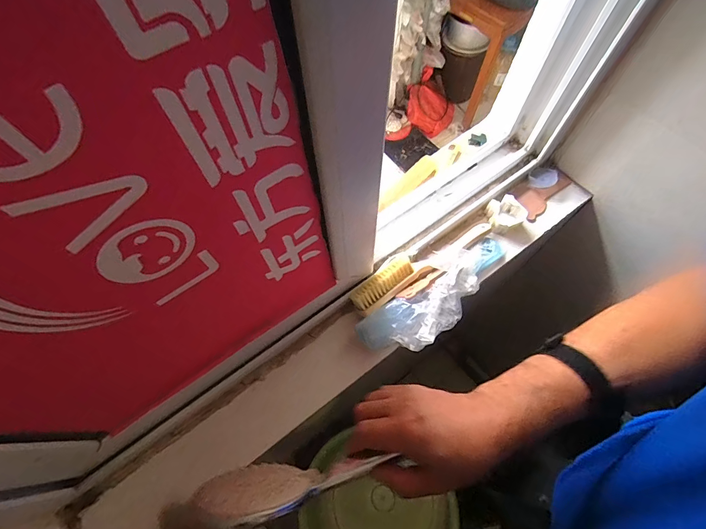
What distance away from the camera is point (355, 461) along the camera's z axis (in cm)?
35.2

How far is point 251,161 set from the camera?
0.734ft

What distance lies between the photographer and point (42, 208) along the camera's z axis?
0.17m

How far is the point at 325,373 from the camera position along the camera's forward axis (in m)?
0.50

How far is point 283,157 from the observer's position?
242mm

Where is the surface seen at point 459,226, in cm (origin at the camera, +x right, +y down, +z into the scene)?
(16.6, -6.0, 56.7)

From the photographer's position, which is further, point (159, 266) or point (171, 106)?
point (159, 266)

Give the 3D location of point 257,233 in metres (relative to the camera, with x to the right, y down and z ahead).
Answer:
(-0.076, -0.025, 0.286)

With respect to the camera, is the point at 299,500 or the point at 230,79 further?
the point at 299,500

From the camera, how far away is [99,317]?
9.65 inches

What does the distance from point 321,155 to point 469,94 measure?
2.21 meters

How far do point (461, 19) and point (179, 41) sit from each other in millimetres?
1928

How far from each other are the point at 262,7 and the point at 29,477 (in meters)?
0.45

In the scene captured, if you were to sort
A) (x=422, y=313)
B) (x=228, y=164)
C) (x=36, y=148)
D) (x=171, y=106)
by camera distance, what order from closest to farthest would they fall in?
(x=36, y=148)
(x=171, y=106)
(x=228, y=164)
(x=422, y=313)

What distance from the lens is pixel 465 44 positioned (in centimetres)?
181.4

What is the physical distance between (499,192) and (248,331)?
431mm

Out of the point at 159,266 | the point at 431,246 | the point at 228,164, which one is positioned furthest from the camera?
the point at 431,246

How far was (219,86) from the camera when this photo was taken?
0.17 m

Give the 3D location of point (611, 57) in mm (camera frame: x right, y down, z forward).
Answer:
(323, -260, 453)

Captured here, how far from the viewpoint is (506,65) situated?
203.8 cm

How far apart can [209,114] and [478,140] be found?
0.60 m

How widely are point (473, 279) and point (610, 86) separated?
325 mm

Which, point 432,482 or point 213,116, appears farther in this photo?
point 432,482
